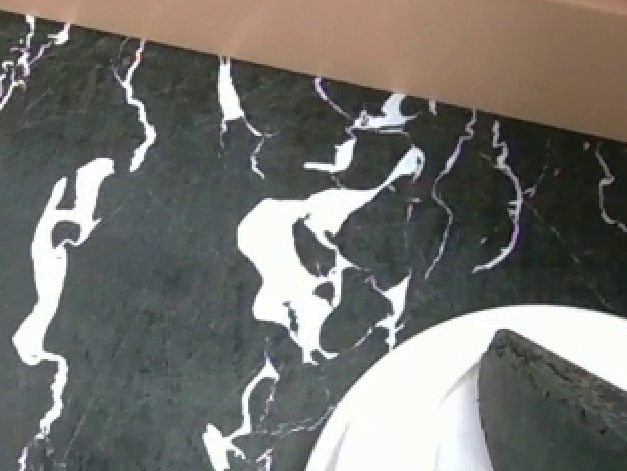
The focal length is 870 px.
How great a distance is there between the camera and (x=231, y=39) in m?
0.21

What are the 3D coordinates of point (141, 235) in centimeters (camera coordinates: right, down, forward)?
(-4.0, 0.0, 19.6)

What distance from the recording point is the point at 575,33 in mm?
187

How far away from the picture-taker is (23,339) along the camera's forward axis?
0.18 metres

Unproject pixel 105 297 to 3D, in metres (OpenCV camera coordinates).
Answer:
(-0.046, 0.014, 0.188)

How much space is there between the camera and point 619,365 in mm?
153

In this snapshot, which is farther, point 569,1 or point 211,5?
point 211,5

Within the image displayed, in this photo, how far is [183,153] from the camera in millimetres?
206

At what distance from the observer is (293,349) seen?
18.6cm

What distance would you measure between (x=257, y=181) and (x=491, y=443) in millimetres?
86

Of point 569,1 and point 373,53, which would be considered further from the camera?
point 373,53

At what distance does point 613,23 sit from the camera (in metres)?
0.18

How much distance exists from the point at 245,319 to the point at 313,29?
0.07 metres

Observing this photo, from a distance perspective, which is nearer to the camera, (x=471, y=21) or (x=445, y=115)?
(x=471, y=21)

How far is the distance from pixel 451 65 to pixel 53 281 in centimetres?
10.3

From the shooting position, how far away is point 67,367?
181 mm

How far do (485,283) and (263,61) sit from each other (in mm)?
77

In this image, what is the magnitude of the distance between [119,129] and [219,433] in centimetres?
7.9

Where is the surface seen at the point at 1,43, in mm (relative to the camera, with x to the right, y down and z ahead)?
(-81, -50, 218)

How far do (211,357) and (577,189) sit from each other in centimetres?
9.3

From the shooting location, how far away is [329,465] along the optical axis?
160 millimetres
